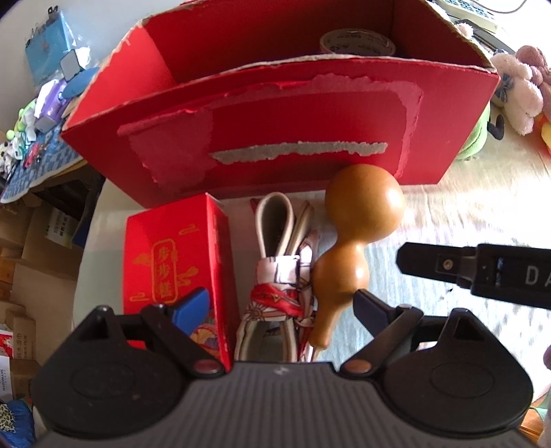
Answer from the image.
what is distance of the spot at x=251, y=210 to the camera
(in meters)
Close to 0.210 meters.

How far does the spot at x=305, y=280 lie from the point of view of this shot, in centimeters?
About 15.9 centimeters.

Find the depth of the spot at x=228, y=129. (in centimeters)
The depth is 13.9 centimeters.

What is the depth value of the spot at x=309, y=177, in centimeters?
Depth: 18.7 centimeters.

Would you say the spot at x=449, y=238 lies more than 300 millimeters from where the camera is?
no

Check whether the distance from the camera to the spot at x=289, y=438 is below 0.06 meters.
yes

